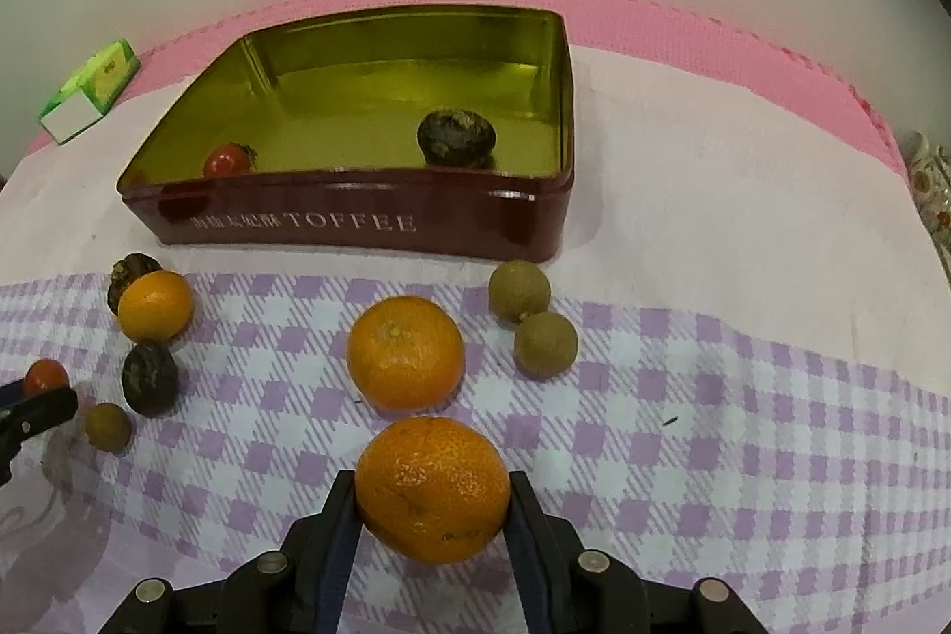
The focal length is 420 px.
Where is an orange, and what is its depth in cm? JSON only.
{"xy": [431, 480], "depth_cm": 9.8}
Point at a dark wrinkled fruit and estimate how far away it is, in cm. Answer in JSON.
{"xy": [453, 138], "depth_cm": 17.9}
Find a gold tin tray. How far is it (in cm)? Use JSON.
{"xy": [328, 98], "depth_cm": 24.1}
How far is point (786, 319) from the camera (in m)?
0.154
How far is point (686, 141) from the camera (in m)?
0.196
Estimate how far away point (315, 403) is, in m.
0.167
